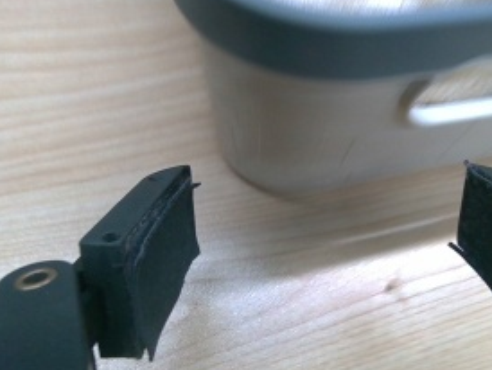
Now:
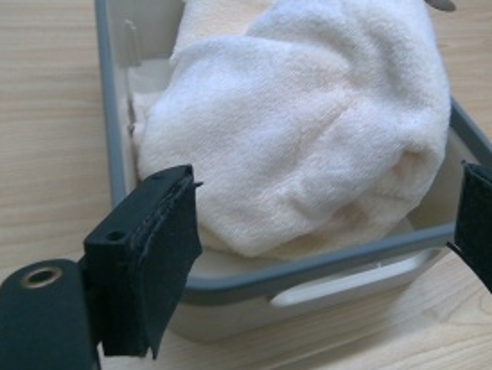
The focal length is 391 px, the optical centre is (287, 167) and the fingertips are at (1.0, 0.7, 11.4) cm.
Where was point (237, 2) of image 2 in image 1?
out of view
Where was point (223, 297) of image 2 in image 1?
[348, 57]
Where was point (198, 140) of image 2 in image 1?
out of view
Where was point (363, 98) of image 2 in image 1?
out of view
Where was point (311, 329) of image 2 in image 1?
[428, 192]
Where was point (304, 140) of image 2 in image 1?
out of view
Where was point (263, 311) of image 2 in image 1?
[387, 135]
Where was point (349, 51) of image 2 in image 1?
out of view
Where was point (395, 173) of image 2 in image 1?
out of view
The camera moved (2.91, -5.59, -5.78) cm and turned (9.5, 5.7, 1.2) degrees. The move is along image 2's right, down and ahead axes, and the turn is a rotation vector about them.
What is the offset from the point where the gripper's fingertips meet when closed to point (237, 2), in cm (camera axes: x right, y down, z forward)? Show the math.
Same point in image 1: out of view, so can't triangulate
Estimated depth ~ 30.1 cm
Right of the camera = (x - centre x) * depth / focal length = (237 - 287) * 30.1 / 391 = -3.8 cm
Down from the camera = (y - centre y) * depth / focal length = (2 - 167) * 30.1 / 391 = -12.7 cm
From the fingertips = (right, down, depth) - fingertips = (-3.8, -12.7, 30.1) - (1.0, 0.7, 11.4) = (-4.8, -13.4, 18.7) cm
Between the fingers? no
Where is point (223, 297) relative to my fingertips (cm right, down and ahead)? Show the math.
Same point in image 1: (348, 57)
Lens distortion: small
Without the rotation = (348, 57) rotated by (-9.5, -5.7, -1.2) degrees = (306, 124)
Shift in y = 124 - 297 = -173 px
Pixels from centre = 124 - 167 = -43 px
Depth = (focal length * move down - pixels from centre * move ahead) / shift = (391 * (-5.59) - (-43) * (-5.78)) / (-173) = (-2185.69 - 248.54) / (-173) = -2434.23 / (-173) = 14.1 cm
Right of the camera = (x - centre x) * depth / focal length = (223 - 287) * 14.1 / 391 = -2.3 cm
Down from the camera = (y - centre y) * depth / focal length = (297 - 167) * 14.1 / 391 = 4.7 cm
From the fingertips = (right, down, depth) - fingertips = (-2.3, 4.7, 14.1) - (1.0, 0.7, 11.4) = (-3.3, 4.0, 2.7) cm
Between the fingers? no
